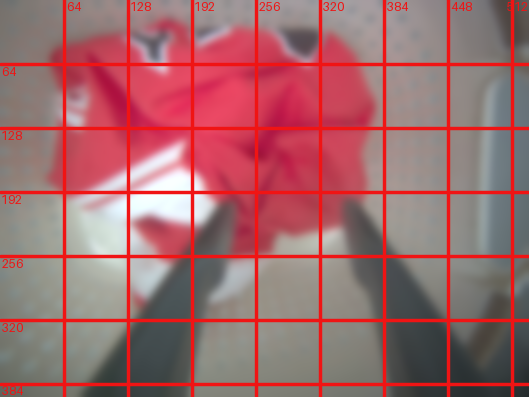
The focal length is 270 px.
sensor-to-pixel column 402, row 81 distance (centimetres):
18.0
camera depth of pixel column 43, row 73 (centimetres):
18.4
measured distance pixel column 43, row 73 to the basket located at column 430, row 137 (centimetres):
26.1
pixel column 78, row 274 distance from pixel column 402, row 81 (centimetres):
27.8
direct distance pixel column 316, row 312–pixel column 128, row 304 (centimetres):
14.4
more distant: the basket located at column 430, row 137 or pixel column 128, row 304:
pixel column 128, row 304
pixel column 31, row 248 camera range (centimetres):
19.3
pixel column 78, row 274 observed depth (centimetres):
21.8
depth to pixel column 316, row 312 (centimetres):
21.0
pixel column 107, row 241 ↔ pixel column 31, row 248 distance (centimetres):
5.4
